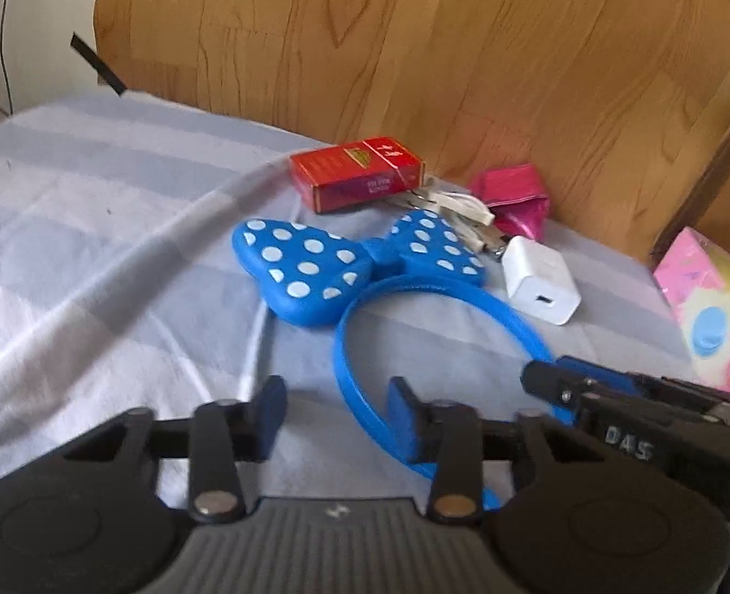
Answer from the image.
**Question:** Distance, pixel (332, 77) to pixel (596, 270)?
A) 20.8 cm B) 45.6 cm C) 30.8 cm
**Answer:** C

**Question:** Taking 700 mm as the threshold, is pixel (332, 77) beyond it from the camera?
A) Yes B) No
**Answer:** B

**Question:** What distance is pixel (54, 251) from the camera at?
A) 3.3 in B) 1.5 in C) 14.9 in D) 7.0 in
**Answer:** D

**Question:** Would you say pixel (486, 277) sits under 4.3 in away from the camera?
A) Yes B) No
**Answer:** B

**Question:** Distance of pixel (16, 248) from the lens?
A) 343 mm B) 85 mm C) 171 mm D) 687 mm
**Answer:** C

